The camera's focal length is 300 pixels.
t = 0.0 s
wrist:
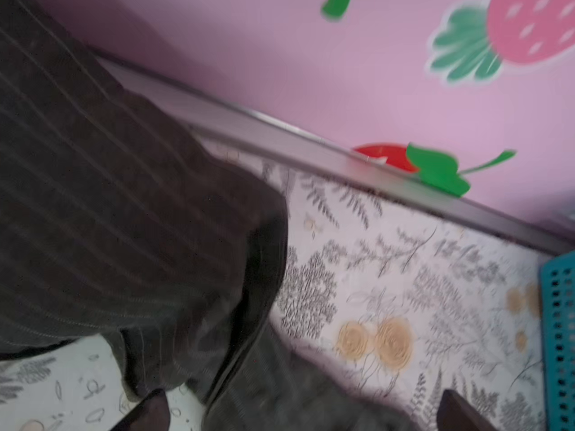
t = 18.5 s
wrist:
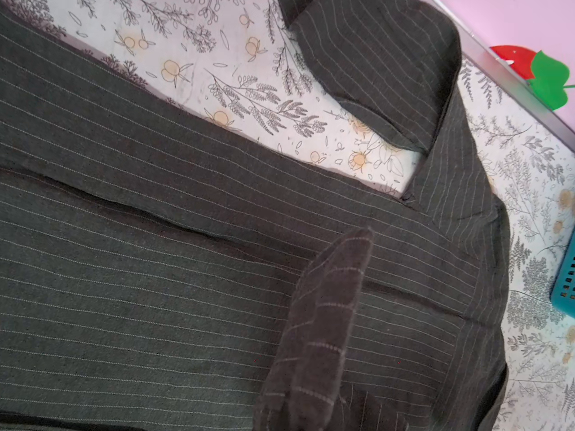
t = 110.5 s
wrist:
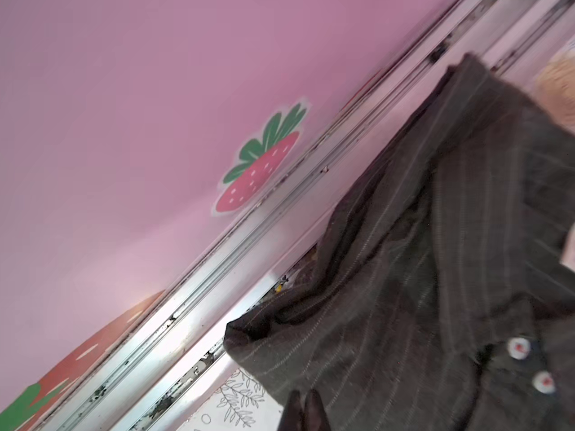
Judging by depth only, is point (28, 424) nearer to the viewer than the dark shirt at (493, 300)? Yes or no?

no

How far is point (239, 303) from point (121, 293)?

68 millimetres

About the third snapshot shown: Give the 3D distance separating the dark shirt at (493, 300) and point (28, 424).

308 millimetres

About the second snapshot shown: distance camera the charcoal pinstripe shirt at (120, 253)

236 millimetres

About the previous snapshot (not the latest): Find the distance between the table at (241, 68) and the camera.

260 millimetres

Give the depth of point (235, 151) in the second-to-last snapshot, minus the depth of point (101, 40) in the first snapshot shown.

48 millimetres

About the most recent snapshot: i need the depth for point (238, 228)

230 millimetres

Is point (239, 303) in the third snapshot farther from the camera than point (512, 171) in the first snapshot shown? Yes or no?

no

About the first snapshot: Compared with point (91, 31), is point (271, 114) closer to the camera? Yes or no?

no

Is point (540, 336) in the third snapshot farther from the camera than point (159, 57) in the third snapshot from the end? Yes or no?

no

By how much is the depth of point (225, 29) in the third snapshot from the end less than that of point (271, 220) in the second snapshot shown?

81 millimetres

